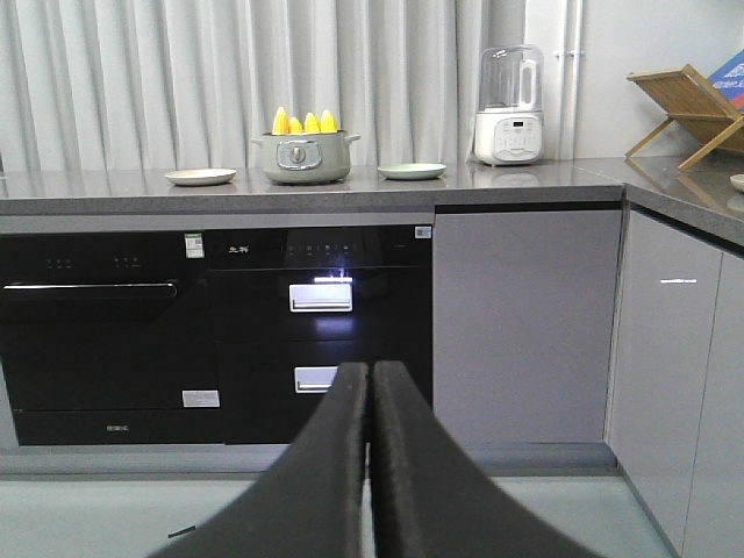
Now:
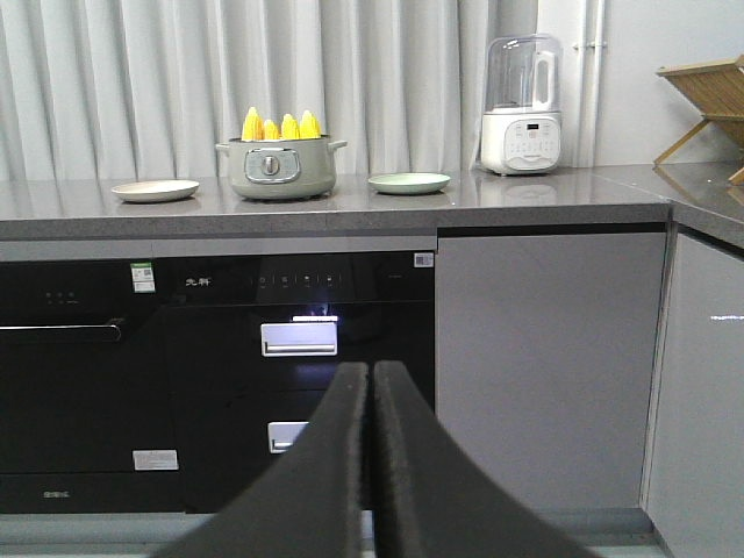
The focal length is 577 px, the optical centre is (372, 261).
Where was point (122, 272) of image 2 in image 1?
[177, 241]
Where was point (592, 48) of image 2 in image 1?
[571, 56]
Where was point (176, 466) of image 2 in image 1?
[217, 404]
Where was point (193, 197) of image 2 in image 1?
[230, 182]
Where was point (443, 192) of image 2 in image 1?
[440, 178]
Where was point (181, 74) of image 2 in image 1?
[217, 78]
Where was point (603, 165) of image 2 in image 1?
[582, 158]
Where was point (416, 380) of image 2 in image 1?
[417, 333]
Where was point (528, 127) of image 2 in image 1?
[514, 124]
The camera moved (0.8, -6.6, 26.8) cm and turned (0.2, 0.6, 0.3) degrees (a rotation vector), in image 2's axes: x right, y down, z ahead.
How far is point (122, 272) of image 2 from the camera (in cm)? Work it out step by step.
Same point in image 1: (177, 241)
Lens distortion: small
Corrected for the turn = (177, 241) rotated by (-0.2, -0.6, -0.3) degrees = (170, 244)
Disparity in x = 170 − 122 = 48 px
Pixels from centre = 170 − 372 = -202 px
Depth = (focal length × move right − pixels from centre × move ahead) / disparity = (577 × 0.8 − (-202) × 26.8) / 48 = (461.6 − (-5413.6)) / 48 = 5875.2 / 48 = 122.4 cm
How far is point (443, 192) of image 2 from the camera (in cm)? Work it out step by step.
Same point in image 1: (440, 178)
Lens distortion: small
Corrected for the turn = (440, 178) rotated by (-0.2, -0.6, -0.3) degrees = (433, 180)
Disparity in y = 180 − 192 = -12 px
Pixels from centre = 180 − 261 = -81 px
Depth = (focal length × move down − pixels from centre × move ahead) / disparity = (577 × (-6.6) − (-81) × 26.8) / (-12) = (-3808.2 − (-2170.8)) / (-12) = -1637.4 / (-12) = 136.5 cm
